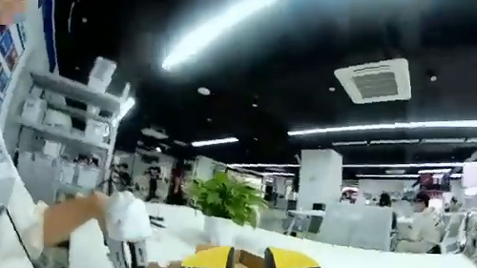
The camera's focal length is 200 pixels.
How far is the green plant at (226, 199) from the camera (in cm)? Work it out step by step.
Actual size ≈ 32.9 cm
Endpoints: (193, 182), (255, 215)
Size in pixels = √((255 - 193)² + (215 - 182)²) = 70 px
Depth = focal length × actual size / size in pixels = 200 × 32.9 / 70 = 94.0 cm
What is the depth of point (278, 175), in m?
5.479
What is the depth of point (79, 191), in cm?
168.0
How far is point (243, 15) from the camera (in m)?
1.723
